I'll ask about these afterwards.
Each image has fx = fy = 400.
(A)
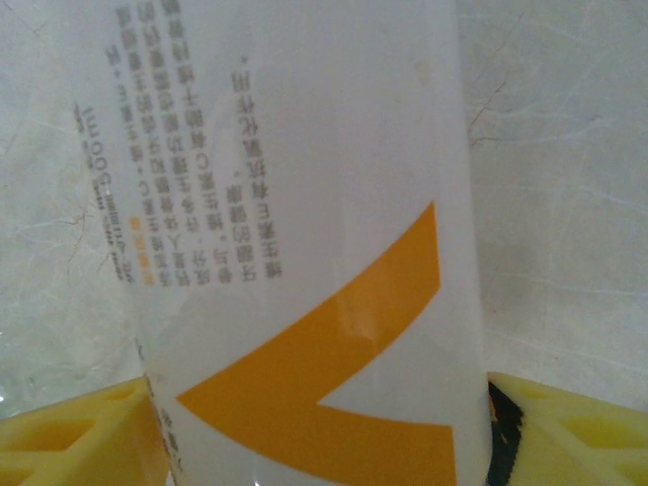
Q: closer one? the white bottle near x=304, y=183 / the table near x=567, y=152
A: the white bottle
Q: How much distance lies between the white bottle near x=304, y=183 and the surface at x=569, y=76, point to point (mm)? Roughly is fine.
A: 81mm
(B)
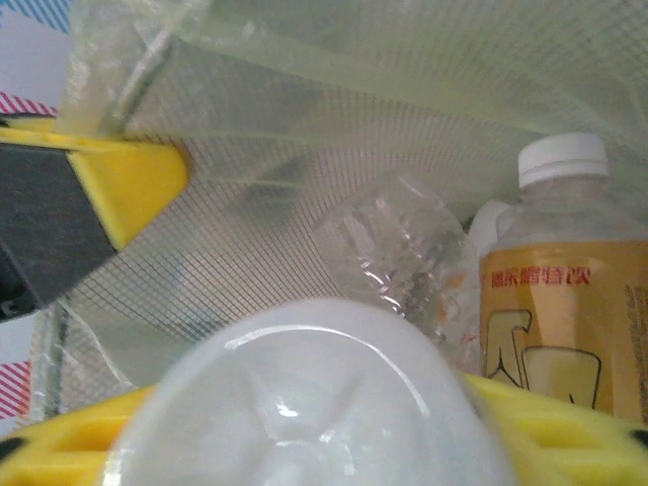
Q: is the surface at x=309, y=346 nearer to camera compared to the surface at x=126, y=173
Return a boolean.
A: true
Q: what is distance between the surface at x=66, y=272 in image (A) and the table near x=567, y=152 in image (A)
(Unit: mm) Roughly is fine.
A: 158mm
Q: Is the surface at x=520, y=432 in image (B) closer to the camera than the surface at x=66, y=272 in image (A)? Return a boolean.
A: true
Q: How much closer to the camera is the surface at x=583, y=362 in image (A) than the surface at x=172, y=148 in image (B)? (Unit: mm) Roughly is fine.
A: 35mm
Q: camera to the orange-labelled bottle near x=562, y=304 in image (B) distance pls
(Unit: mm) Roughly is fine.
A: 125mm
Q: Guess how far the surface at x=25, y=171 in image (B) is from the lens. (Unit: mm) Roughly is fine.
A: 112mm
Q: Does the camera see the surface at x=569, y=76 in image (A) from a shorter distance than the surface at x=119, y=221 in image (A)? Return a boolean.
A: false
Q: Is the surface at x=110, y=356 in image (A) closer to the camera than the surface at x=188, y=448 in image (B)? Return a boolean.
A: false
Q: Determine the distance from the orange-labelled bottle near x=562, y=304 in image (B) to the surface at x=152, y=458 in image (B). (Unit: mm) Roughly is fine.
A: 121mm
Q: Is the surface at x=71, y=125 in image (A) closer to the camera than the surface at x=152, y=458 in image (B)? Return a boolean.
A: false
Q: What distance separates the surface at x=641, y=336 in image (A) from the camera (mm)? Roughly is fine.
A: 104mm
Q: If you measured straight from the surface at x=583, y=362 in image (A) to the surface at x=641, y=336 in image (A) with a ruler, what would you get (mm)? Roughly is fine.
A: 15mm
